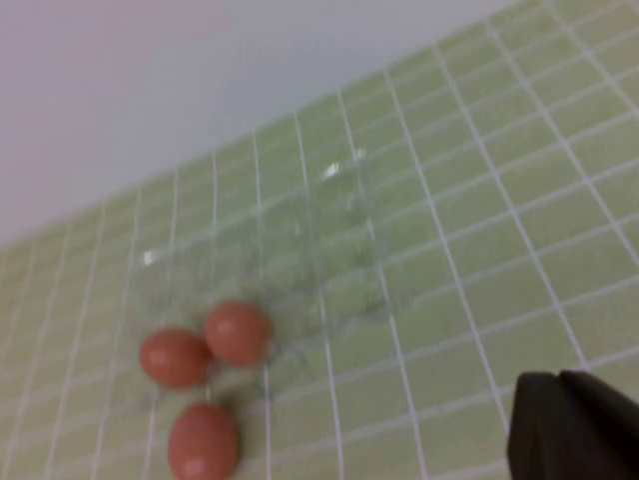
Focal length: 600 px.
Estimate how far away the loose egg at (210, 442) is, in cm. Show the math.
Real size: about 4.3 cm
Endpoints: (168, 442), (239, 442)
Apparent size = 239 - 168 = 71 px
Depth = focal length * real size / apparent size = 600 * 4.3 / 71 = 36.3 cm
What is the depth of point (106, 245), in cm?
61.3
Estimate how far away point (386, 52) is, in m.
0.56
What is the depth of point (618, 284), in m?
0.34
